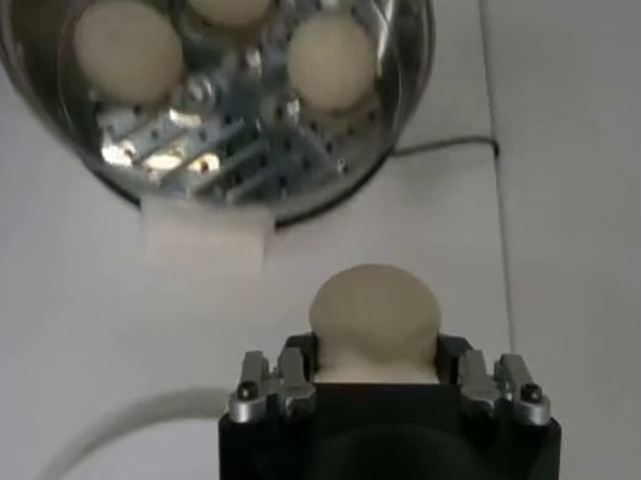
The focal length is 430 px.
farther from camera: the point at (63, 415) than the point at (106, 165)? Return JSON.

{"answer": true}

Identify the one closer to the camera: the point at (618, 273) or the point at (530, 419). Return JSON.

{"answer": "point at (530, 419)"}

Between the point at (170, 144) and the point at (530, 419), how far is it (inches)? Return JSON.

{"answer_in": 13}

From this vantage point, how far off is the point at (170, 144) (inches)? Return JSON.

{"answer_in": 14}

